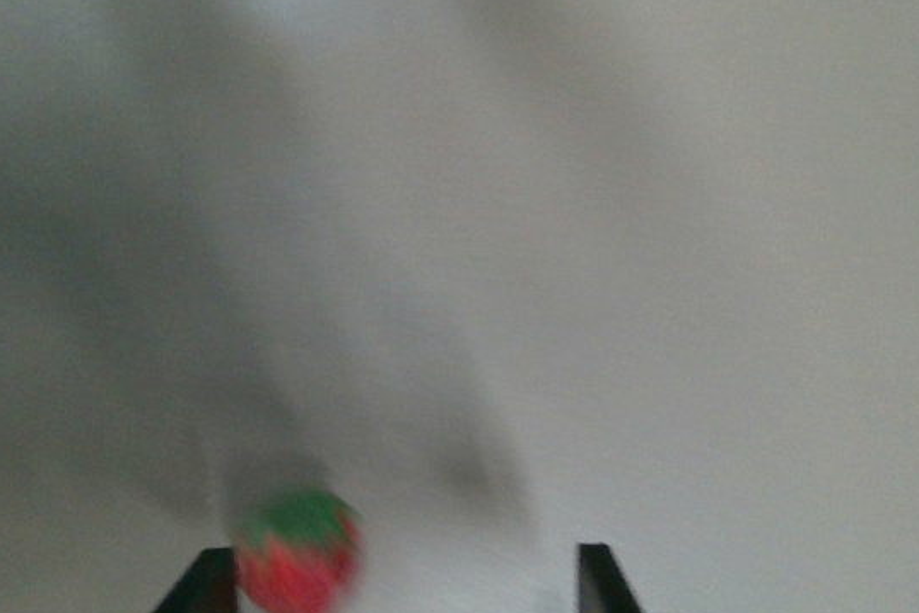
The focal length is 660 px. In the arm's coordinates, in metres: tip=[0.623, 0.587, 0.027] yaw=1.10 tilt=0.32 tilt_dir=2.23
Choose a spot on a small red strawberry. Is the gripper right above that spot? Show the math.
Small red strawberry: at (298, 548)
Where the gripper would land: (402, 552)
Error right in the image ≈ -0.029 m
Error up in the image ≈ 0.003 m
Image right, in the arm's axes = (cos(yaw), sin(yaw)) = (cos(1.10), sin(1.10)) = (0.454, 0.891)
Image up, in the arm's axes = (-sin(yaw), cos(yaw)) = (-0.891, 0.454)
Move = error right * image right + error up * image up = -0.029 * (0.454, 0.891) + 0.003 * (-0.891, 0.454) = (-0.016, -0.024) m
Target = tip + move = (0.623, 0.587) + (-0.016, -0.024) = (0.607, 0.563) m
Distance to move = sqrt((-0.016)^2 + (-0.024)^2) = 0.029 m
Lined up (within 0.02 m)? 0.029 >= 0.02, so no
